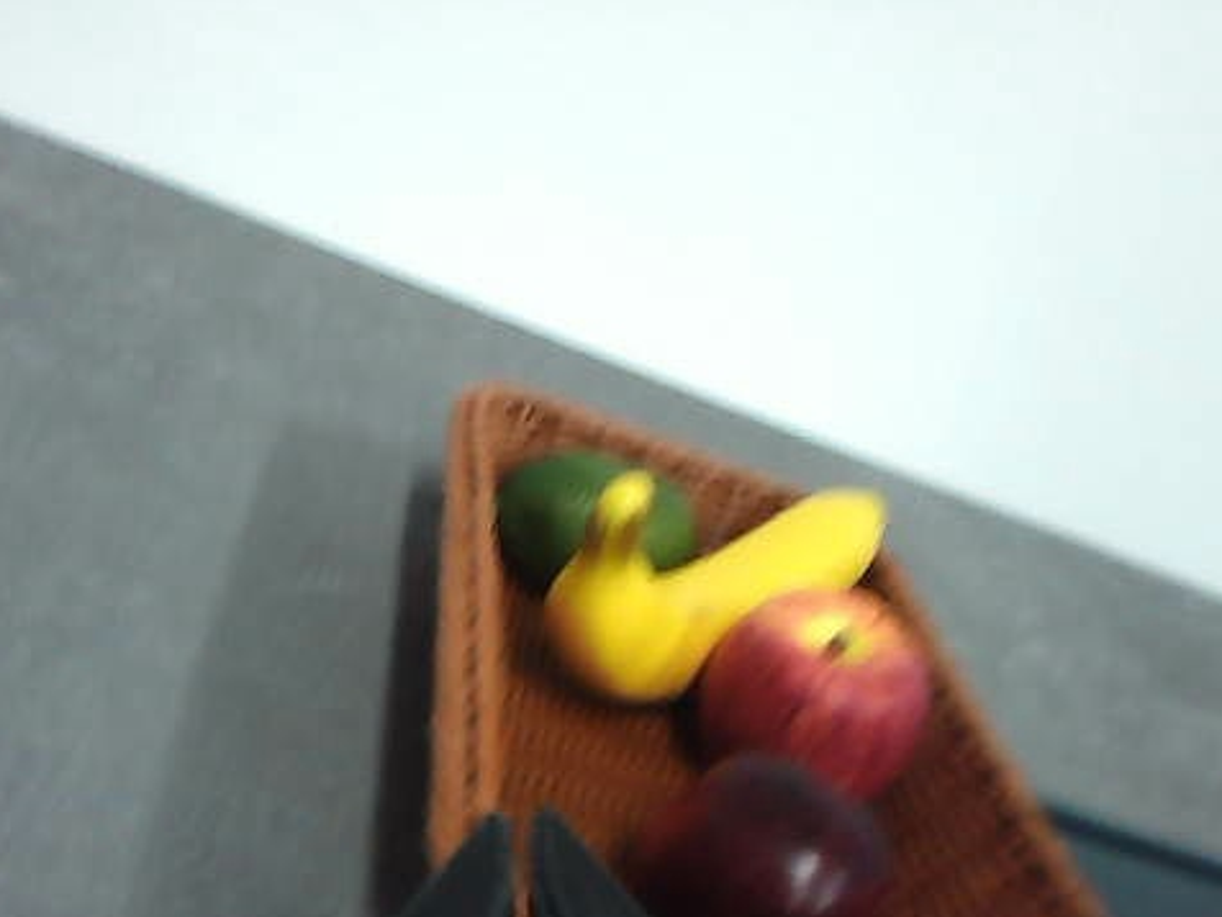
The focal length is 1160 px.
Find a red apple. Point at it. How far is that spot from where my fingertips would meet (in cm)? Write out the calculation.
Where the fingertips would meet: pixel (531, 846), depth ≈ 12.3 cm
Red apple: pixel (817, 684), depth ≈ 35.4 cm
Ahead = object depth − fingertip depth = 35.4 − 12.3 = 23.1 cm
Right of the fingertips ≈ 8.9 cm
Down from the fingertips ≈ 0.6 cm
Straight-line distance = √(ahead² + right² + down²) = √(23.1² + 8.9² + 0.6²) = 24.8 cm
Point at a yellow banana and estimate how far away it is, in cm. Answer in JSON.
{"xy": [697, 599], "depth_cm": 39.9}
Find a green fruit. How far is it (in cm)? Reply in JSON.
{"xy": [568, 504], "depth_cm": 42.2}
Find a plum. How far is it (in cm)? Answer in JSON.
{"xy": [774, 864], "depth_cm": 28.6}
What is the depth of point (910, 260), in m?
0.734
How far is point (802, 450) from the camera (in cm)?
77.0
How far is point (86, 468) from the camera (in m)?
0.415
